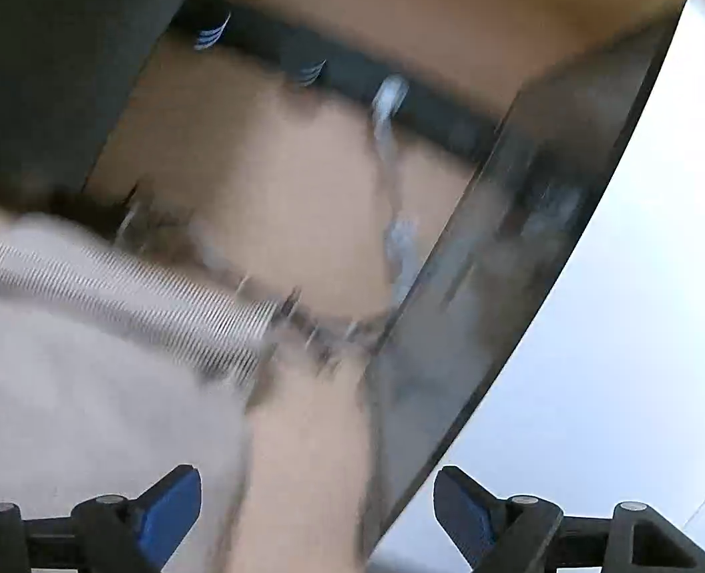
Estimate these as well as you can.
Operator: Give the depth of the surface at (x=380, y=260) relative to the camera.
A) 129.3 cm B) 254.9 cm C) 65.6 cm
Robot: C)
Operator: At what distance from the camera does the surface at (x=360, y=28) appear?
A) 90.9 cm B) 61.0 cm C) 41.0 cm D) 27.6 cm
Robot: B)
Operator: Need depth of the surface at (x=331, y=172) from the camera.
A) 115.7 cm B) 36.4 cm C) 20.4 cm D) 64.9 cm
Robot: D)
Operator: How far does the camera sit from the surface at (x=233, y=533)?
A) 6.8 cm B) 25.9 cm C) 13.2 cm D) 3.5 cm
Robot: B)
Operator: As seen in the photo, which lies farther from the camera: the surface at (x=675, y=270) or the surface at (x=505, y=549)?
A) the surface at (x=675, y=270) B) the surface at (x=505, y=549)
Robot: A)
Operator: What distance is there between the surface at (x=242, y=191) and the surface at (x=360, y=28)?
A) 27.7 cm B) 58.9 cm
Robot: A)
